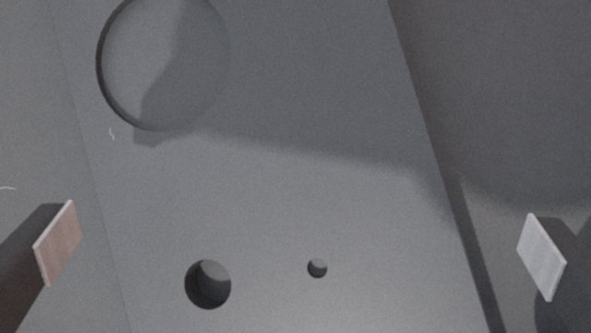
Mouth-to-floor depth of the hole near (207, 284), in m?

0.010 m

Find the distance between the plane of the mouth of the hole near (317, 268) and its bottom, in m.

0.003 m

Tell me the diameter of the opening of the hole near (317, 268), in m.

0.006 m

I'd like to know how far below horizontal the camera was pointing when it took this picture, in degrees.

78°

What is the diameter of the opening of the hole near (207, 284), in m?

0.015 m

